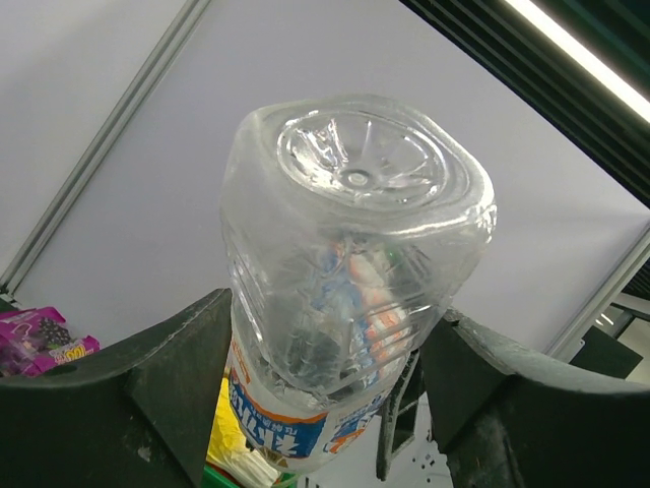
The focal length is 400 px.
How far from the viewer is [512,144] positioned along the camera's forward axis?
80.2cm

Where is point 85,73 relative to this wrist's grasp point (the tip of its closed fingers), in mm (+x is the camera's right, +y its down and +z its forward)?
(-405, -313, 513)

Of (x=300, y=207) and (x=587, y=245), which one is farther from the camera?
(x=587, y=245)

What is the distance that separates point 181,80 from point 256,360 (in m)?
0.821

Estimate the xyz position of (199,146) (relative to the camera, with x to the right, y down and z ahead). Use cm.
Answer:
(-26.3, -20.9, 81.9)

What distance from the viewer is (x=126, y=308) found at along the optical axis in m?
0.855

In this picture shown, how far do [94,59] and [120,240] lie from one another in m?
0.353

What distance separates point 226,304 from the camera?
12.7 centimetres

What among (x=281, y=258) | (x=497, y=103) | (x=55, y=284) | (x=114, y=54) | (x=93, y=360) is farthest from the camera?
(x=55, y=284)

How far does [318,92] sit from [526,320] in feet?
2.149

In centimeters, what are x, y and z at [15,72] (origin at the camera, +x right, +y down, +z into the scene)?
(-43.4, -24.5, 54.8)

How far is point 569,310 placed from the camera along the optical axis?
0.849 meters

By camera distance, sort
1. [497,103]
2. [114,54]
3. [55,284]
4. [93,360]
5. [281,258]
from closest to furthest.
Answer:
1. [93,360]
2. [281,258]
3. [114,54]
4. [497,103]
5. [55,284]

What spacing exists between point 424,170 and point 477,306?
0.811 m

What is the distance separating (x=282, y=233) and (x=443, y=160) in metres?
0.047

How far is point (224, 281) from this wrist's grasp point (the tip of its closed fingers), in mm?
739

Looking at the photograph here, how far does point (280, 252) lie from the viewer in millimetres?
104

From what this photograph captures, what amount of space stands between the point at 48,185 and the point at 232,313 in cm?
82.8

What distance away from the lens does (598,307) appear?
2.768 ft

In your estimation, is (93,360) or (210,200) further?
(210,200)

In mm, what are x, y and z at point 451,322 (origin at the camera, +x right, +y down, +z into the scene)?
(34, 20, 108)

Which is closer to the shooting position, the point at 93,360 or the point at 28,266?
the point at 93,360

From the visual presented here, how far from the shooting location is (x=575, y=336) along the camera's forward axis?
851 millimetres

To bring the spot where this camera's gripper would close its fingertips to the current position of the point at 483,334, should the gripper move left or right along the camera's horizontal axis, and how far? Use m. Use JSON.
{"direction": "right", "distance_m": 0.041}

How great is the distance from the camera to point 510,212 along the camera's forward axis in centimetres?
82.1

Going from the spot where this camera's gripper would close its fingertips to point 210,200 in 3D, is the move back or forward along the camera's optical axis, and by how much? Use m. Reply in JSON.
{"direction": "forward", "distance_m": 0.684}

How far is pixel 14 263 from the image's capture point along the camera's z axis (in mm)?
819
